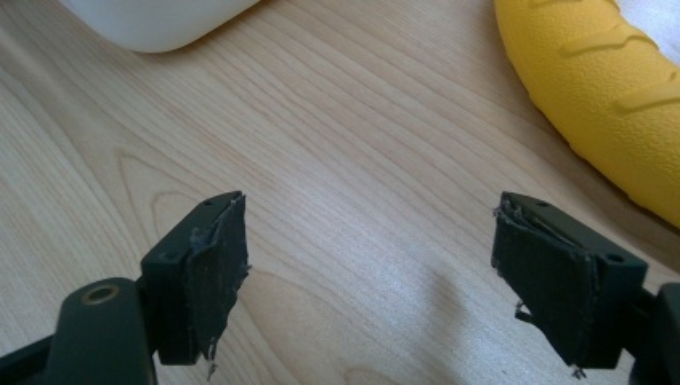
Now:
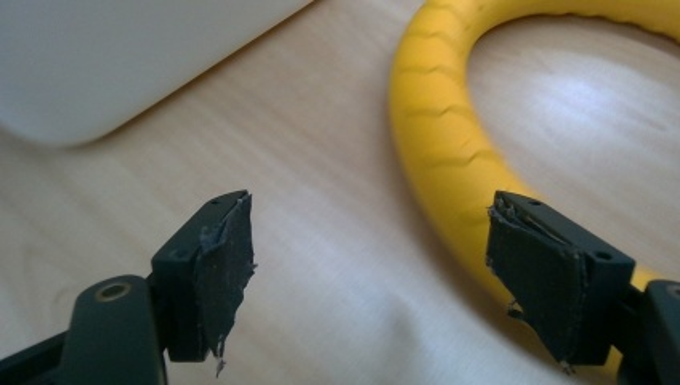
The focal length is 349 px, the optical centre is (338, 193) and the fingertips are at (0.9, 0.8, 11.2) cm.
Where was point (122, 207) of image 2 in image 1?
[213, 114]
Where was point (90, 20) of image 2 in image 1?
out of view
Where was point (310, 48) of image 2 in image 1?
out of view
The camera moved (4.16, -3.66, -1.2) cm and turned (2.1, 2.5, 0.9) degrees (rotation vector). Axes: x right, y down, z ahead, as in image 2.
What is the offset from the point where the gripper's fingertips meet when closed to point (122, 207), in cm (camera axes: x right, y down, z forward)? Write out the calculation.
Match in image 1: (213, 114)
Lens distortion: small
Corrected for the turn = (213, 114) rotated by (-2.1, -2.5, -0.9) degrees = (195, 128)
Shift in y = 128 - 207 = -79 px
Pixels from centre = 128 - 193 = -65 px
Depth = (focal length × move down - pixels from centre × move ahead) / shift = (349 × (-3.66) - (-65) × (-1.2)) / (-79) = (-1277.34 - 78) / (-79) = -1355.34 / (-79) = 17.2 cm
Right of the camera = (x - centre x) × depth / focal length = (122 - 338) × 17.2 / 349 = -10.6 cm
Down from the camera = (y - centre y) × depth / focal length = (207 - 193) × 17.2 / 349 = 0.7 cm
From the fingertips = (right, down, depth) - fingertips = (-10.6, 0.7, 17.2) - (0.9, 0.8, 11.2) = (-11.5, -0.1, 6.0) cm
Is that point where the fingertips would close? no
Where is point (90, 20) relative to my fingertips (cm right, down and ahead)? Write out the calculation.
Match in image 1: out of view, so can't triangulate
Estimated depth ≈ 14.9 cm
Right of the camera ≈ -10.7 cm
Down from the camera ≈ -7.5 cm
From the fingertips = (right, down, depth) - fingertips = (-10.7, -7.5, 14.9) - (0.9, 0.8, 11.2) = (-11.6, -8.3, 3.7) cm
Is that point where the fingertips would close? no
